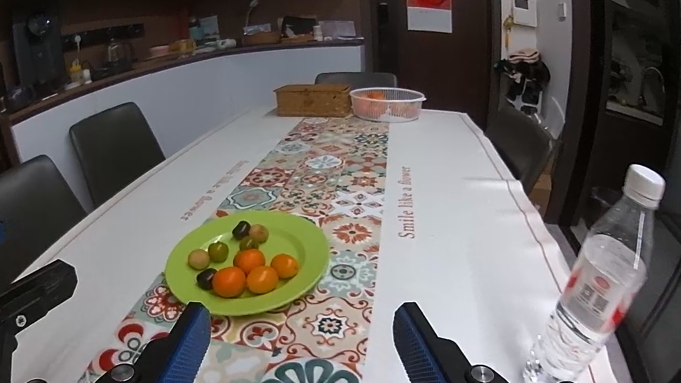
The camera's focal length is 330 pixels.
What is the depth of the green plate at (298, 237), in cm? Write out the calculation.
Physical size ≈ 21.9 cm
Edge pixels: (165, 280), (329, 247)
Size in the image = √((329 − 165)² + (280 − 247)²) = 167 px
Depth = focal length × physical size ÷ size in the image = 330 × 21.9 ÷ 167 = 43.3 cm
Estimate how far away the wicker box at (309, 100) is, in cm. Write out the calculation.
Physical size ≈ 26.1 cm
Edge pixels: (276, 100), (350, 100)
Size in the image = 350 − 276 = 74 px
Depth = focal length × physical size ÷ size in the image = 330 × 26.1 ÷ 74 = 116.4 cm
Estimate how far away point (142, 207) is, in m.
0.631
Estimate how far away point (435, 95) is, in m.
2.251
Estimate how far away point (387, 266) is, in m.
0.425
